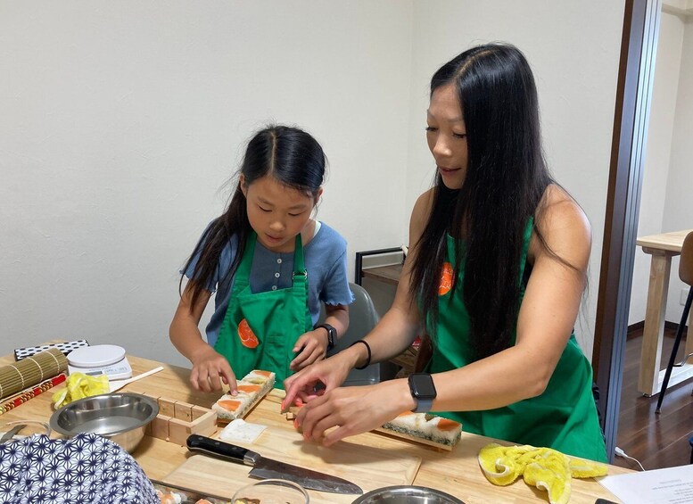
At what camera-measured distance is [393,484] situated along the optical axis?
0.92 m

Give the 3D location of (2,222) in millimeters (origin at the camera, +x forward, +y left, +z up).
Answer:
(1882, 1171, 100)

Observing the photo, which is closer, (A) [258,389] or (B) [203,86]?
(A) [258,389]

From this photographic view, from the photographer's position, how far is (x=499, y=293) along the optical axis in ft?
4.03

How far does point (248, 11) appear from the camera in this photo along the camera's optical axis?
239cm

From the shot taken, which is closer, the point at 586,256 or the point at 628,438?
the point at 586,256

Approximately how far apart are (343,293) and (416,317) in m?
0.30

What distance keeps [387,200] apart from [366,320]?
1494 mm

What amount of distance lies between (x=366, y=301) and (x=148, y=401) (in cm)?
88

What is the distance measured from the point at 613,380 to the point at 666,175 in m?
3.16

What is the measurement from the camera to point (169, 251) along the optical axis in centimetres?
234

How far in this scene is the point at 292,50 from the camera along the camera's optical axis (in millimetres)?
2576

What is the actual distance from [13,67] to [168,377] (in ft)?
4.01

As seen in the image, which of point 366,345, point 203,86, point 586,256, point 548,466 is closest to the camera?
point 548,466

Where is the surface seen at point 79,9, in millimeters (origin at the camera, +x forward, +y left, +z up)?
(1930, 930, 846)

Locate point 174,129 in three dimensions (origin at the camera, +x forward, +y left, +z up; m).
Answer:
(2.25, 0.70, 0.50)

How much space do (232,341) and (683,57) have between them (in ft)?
15.7

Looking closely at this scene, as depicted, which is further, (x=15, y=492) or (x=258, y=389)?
(x=258, y=389)

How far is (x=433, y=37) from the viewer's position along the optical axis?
9.86 ft

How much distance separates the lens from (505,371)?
1047mm

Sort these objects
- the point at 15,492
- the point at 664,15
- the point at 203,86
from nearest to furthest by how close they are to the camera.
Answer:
1. the point at 15,492
2. the point at 203,86
3. the point at 664,15

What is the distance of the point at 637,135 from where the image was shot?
2.29 metres

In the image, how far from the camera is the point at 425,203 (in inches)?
59.6
